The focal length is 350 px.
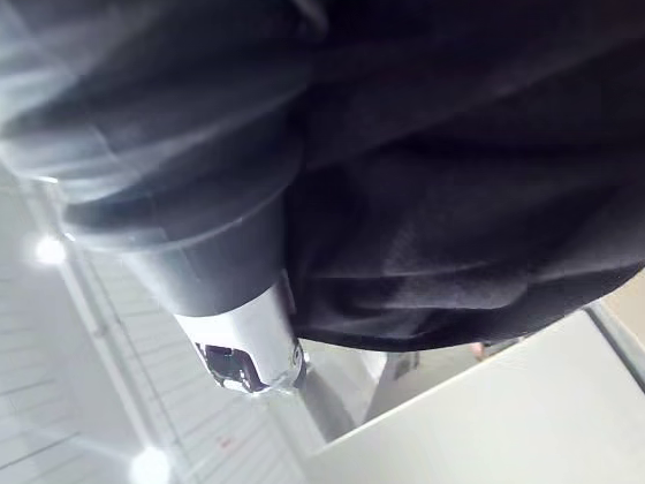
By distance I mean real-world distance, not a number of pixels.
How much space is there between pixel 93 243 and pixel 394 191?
0.06 metres

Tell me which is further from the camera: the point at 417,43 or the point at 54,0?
the point at 417,43

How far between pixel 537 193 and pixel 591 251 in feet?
0.07

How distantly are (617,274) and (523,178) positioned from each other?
40 millimetres

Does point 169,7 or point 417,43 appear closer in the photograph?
point 169,7

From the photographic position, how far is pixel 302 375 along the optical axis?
0.320ft

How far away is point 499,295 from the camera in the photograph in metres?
0.08

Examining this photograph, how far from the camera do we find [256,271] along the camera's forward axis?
0.235ft

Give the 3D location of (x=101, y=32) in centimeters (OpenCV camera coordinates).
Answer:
(-2.6, -2.5, 4.0)

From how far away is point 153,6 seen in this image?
0.04 meters

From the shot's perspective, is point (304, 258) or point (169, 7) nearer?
point (169, 7)

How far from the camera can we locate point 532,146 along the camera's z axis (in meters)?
0.07

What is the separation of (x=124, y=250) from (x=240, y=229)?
0.02 m

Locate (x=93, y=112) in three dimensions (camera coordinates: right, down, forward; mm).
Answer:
(-32, -18, 46)

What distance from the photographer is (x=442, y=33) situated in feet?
0.20

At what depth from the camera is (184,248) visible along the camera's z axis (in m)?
0.06

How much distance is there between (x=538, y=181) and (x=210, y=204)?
6.2 centimetres

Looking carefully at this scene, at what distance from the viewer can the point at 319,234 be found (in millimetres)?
76

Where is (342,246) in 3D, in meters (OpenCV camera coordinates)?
(0.004, 0.001, 0.075)

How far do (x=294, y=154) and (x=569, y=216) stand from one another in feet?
0.19

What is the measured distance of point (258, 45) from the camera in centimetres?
5.0
